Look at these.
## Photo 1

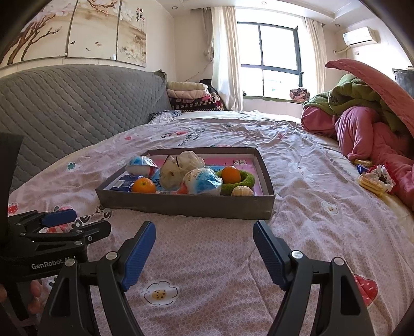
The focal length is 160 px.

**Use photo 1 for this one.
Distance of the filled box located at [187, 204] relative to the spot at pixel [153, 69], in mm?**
Best guess: 2242 millimetres.

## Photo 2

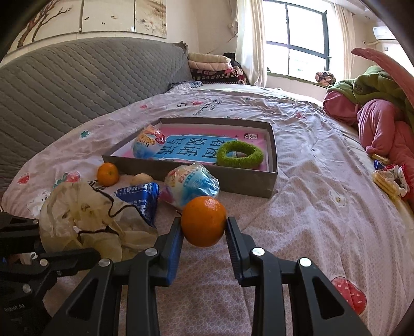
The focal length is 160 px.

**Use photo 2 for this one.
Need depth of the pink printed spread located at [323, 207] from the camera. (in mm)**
About 173 millimetres.

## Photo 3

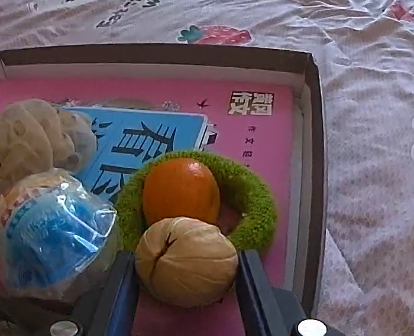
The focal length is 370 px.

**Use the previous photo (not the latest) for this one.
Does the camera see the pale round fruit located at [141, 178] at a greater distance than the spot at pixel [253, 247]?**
Yep

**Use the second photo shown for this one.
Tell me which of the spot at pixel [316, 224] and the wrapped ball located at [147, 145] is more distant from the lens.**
Farther: the wrapped ball located at [147, 145]

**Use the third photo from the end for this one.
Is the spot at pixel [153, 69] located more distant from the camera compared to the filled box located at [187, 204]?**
Yep

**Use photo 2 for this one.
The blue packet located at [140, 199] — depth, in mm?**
Looks like 159 millimetres.

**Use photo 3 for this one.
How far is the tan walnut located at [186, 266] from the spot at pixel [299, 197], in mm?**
Close to 91 millimetres.

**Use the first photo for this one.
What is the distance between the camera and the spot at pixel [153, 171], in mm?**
Somewhere near 324 millimetres.

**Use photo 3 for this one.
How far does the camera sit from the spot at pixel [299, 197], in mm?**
It's roughly 177 millimetres from the lens.

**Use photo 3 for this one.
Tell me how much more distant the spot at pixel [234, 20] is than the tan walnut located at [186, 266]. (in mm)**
297 millimetres behind.

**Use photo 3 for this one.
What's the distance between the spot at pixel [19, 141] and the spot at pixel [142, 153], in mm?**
~77 millimetres

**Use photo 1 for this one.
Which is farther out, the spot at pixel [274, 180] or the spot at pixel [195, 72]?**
The spot at pixel [195, 72] is the more distant one.

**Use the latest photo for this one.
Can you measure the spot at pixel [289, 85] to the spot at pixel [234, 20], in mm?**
175 millimetres or so.

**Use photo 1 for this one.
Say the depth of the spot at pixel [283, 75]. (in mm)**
The depth is 2600 millimetres.

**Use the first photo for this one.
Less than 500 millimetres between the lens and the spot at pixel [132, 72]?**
Nope

